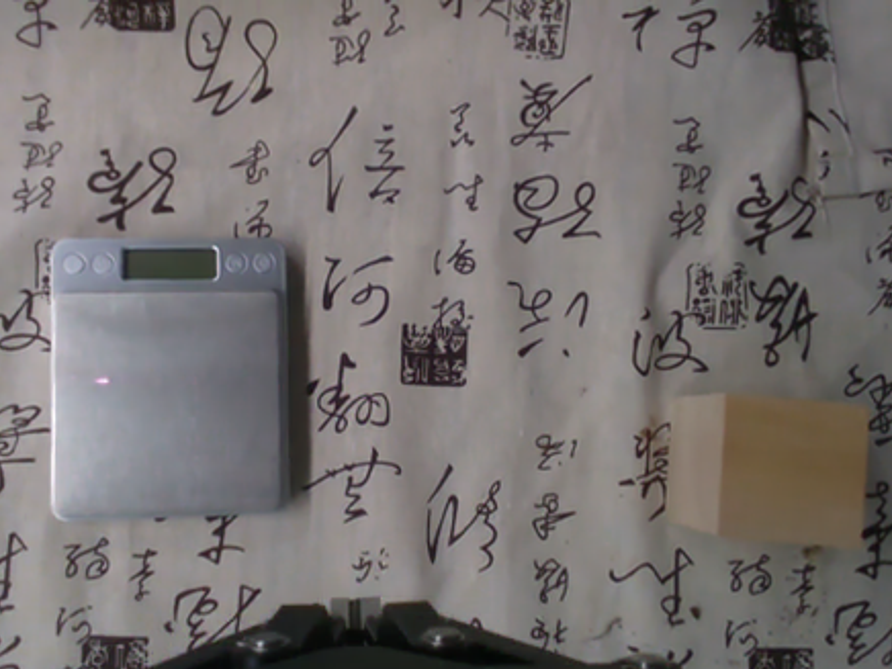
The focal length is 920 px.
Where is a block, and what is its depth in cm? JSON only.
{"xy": [768, 453], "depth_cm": 37.4}
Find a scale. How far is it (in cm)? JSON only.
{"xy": [168, 305], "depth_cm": 41.1}
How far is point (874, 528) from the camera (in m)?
0.43
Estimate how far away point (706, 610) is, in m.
0.43
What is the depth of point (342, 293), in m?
0.43
